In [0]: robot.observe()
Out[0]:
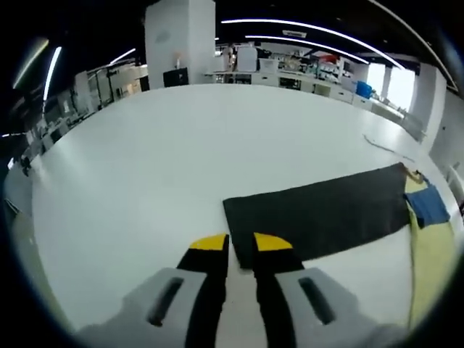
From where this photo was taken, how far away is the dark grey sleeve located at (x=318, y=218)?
15.5 cm, roughly.

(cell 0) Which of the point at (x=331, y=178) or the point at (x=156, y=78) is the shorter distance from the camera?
The point at (x=331, y=178) is the nearer one.

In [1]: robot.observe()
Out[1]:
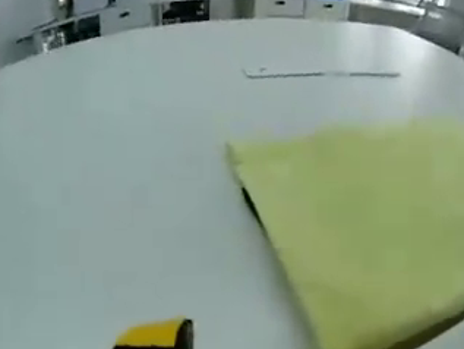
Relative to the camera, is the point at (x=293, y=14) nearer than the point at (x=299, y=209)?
no

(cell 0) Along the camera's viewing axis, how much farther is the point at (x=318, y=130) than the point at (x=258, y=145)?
Approximately 6.5 cm.

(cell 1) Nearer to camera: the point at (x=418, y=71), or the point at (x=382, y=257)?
Pretty sure it's the point at (x=382, y=257).

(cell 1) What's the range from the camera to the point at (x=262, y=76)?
The point at (x=262, y=76) sits about 48.2 cm away.

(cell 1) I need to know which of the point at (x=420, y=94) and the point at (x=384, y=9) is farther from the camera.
The more distant is the point at (x=384, y=9).

